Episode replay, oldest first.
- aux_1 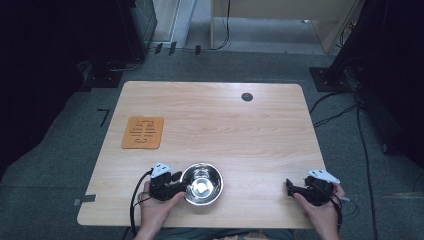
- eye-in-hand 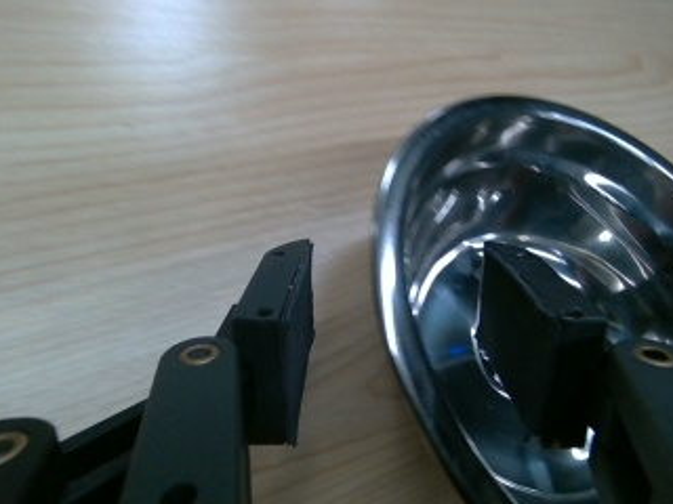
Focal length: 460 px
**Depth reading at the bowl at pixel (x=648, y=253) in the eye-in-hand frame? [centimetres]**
15.7

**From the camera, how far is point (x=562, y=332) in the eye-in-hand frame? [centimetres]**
7.0

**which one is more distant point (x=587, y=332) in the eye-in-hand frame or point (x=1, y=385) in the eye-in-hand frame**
point (x=1, y=385) in the eye-in-hand frame

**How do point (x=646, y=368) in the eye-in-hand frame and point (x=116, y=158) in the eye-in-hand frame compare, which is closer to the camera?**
point (x=646, y=368) in the eye-in-hand frame

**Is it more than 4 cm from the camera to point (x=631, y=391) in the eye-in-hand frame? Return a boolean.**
true

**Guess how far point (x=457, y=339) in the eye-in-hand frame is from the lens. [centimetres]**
13.3

